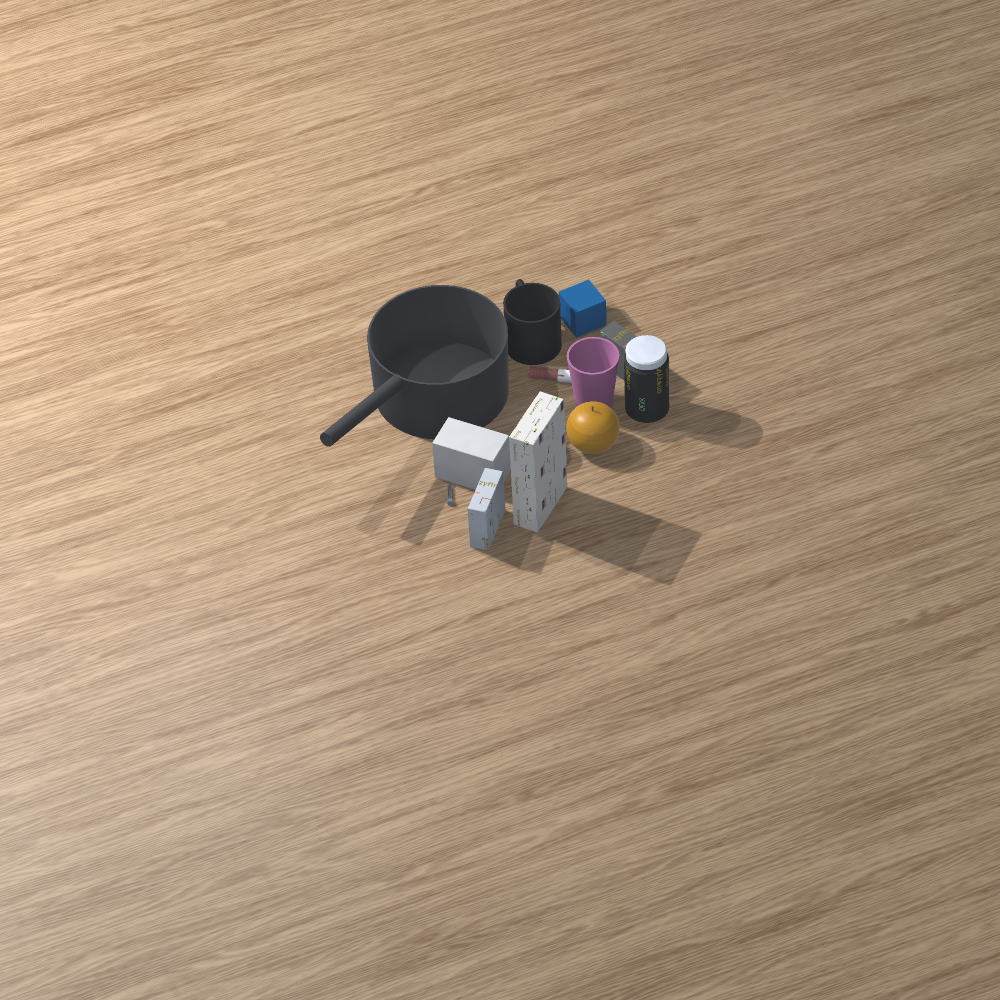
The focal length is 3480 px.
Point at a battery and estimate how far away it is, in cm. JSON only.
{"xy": [549, 374], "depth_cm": 501.0}
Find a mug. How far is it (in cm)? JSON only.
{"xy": [533, 323], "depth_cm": 498.3}
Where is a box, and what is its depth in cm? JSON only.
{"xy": [538, 461], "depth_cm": 473.5}
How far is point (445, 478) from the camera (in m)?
4.896
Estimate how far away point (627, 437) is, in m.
4.942
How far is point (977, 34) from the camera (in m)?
5.500
